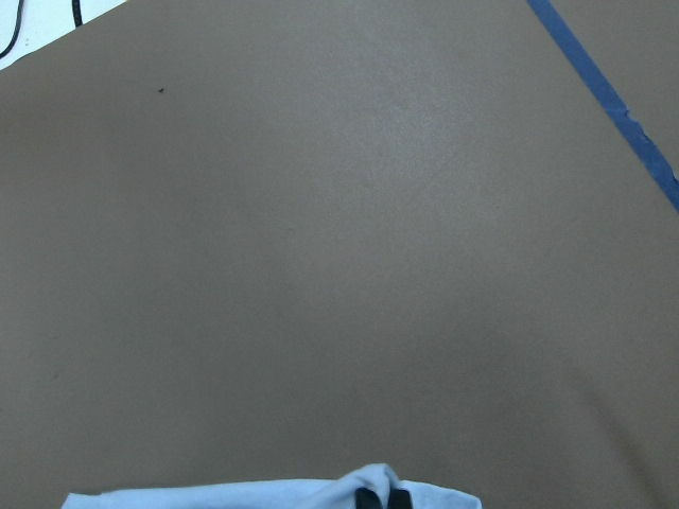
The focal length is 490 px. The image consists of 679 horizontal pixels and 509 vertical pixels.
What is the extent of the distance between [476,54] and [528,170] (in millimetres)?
73

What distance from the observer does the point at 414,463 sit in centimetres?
22.0

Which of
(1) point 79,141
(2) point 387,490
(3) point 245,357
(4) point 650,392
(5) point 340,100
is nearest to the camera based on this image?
(2) point 387,490

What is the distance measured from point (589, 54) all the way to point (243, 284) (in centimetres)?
21.7

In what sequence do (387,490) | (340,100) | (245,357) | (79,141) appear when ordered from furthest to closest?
1. (79,141)
2. (340,100)
3. (245,357)
4. (387,490)

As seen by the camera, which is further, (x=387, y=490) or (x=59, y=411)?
(x=59, y=411)

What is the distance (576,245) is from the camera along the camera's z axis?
232 millimetres

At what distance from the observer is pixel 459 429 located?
8.68 inches

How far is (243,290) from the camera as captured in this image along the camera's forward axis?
25.7 cm

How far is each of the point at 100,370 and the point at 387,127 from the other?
0.201 m

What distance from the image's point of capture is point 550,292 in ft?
0.751

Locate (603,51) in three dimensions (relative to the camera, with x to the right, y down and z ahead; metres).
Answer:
(0.137, -0.105, 0.255)

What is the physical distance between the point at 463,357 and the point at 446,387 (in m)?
0.016

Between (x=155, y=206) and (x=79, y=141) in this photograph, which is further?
(x=79, y=141)

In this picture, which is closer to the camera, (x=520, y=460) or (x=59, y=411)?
(x=520, y=460)

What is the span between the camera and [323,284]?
9.82 inches

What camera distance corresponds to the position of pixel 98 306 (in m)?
0.270

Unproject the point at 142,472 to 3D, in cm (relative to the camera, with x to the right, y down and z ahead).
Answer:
(-9.8, 10.8, 24.1)

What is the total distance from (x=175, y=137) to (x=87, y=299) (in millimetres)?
105

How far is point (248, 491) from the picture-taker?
0.738 ft

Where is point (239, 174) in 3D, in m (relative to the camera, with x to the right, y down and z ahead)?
(-0.057, -0.044, 0.275)

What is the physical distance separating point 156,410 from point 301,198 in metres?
0.132

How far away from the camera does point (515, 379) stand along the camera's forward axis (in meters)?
0.222
